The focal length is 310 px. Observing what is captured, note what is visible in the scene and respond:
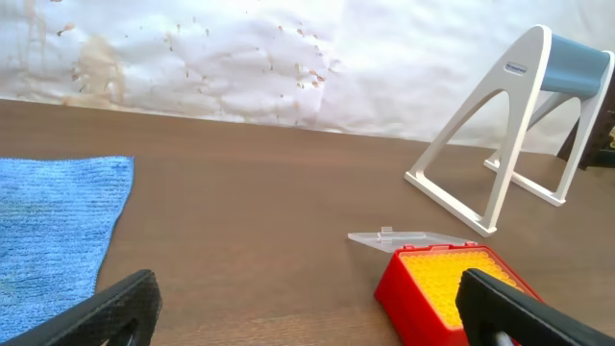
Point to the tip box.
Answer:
(452, 284)

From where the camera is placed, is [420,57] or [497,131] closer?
[420,57]

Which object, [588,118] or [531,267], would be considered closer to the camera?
[531,267]

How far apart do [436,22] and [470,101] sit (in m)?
0.258

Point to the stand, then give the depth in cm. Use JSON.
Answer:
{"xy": [519, 125], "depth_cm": 40.2}

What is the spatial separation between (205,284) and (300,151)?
32.2 cm

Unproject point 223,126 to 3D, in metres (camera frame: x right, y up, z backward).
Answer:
(-0.142, 0.088, -0.572)

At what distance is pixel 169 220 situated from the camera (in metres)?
0.339

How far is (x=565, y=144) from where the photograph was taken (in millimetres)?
923

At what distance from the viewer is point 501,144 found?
2.783 ft

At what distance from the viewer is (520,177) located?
2.181ft

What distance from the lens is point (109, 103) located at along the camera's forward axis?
52.5 centimetres

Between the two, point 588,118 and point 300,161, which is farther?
point 588,118

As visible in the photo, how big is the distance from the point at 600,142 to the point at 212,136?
4.391 ft

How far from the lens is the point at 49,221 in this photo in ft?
0.964

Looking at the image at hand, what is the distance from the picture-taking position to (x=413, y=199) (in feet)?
1.658

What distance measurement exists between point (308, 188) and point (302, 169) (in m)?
0.054

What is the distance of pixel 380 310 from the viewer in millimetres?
302

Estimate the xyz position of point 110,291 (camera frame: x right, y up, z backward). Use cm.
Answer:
(-5.0, -3.1, -8.1)
